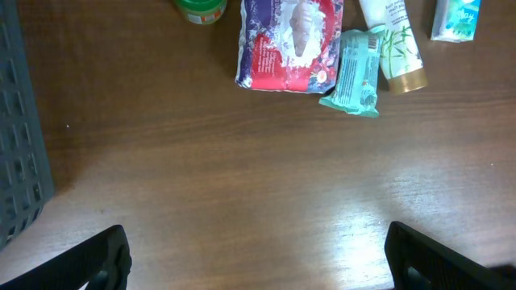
Reaching the tube @ x=398, y=60 means the fingers travel 190mm to the right, 21mm up and 300mm forward.
Centering the claw on the green-lidded jar @ x=203, y=11 means moving it 63mm to the left and 79mm up.
Along the tool axis, the green-lidded jar @ x=203, y=11 sits beyond the tool tip by 257mm.
